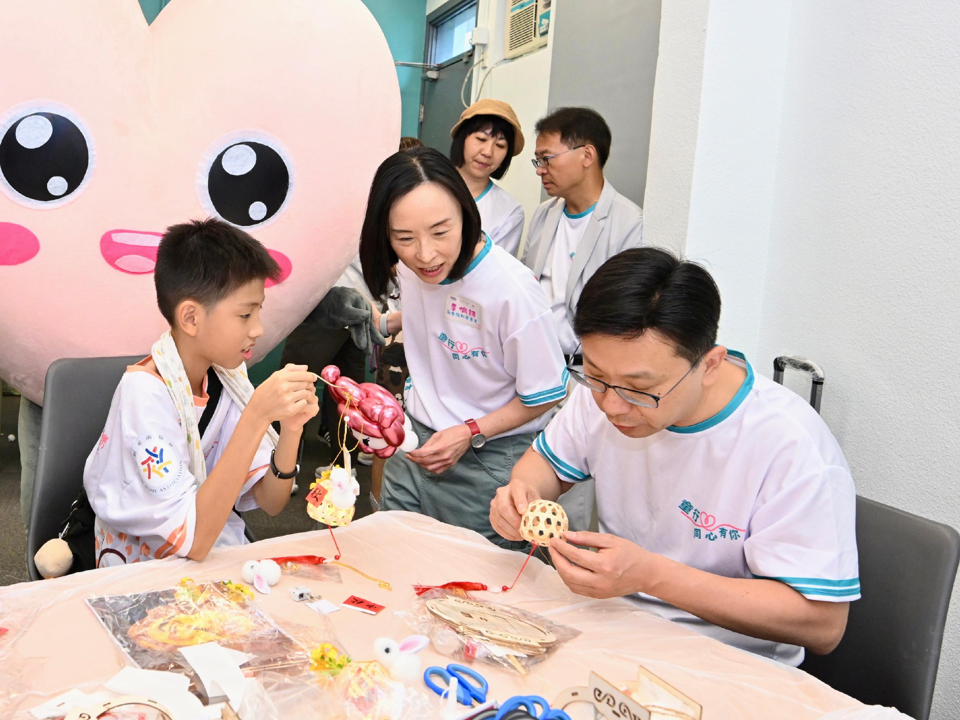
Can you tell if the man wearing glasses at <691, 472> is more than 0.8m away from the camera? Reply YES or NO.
YES
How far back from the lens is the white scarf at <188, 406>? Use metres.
1.607m
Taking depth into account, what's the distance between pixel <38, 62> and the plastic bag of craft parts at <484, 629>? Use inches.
54.4in
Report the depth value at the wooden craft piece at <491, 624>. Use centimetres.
127.1cm
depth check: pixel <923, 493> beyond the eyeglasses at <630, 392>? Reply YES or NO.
YES
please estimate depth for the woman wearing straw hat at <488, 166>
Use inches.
125.5in
